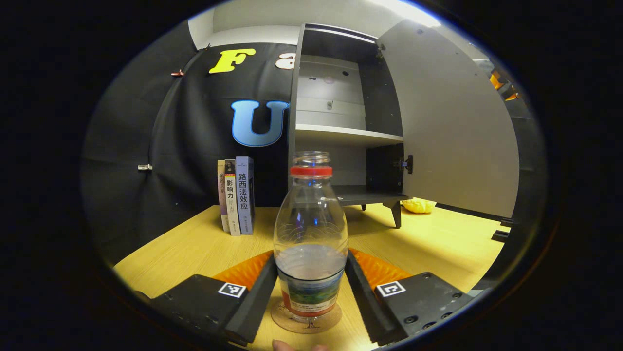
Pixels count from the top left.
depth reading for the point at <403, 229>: 45 centimetres
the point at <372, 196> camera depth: 44 centimetres
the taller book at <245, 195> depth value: 41 centimetres
